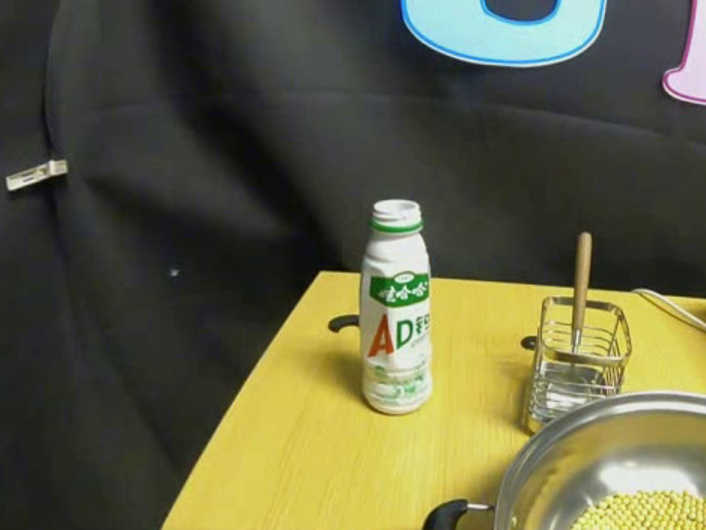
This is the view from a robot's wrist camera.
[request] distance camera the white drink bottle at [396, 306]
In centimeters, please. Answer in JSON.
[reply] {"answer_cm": 35.6}
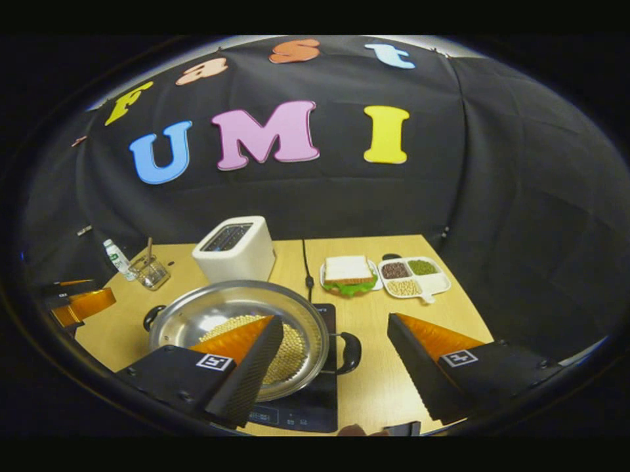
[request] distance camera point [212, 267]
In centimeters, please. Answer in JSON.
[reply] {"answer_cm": 34.3}
